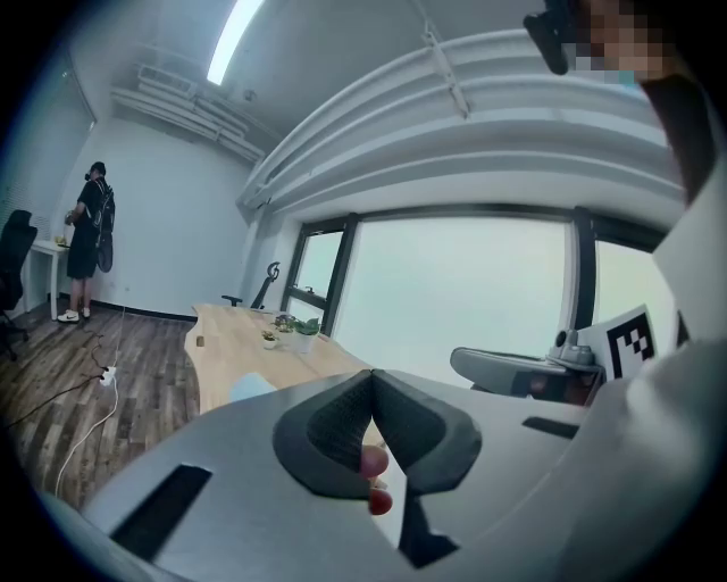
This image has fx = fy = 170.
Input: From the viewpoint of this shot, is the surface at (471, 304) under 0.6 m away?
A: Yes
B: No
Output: B: No
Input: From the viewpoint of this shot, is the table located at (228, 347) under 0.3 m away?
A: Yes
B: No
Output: B: No
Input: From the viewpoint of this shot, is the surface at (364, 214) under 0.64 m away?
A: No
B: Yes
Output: A: No
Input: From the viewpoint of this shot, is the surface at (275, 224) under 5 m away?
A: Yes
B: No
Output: A: Yes
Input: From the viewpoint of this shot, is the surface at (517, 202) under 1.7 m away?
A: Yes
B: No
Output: A: Yes
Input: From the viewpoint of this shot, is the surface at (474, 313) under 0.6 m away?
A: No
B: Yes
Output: A: No
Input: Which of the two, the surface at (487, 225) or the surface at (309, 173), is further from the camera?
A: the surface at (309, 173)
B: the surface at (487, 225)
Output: A: the surface at (309, 173)
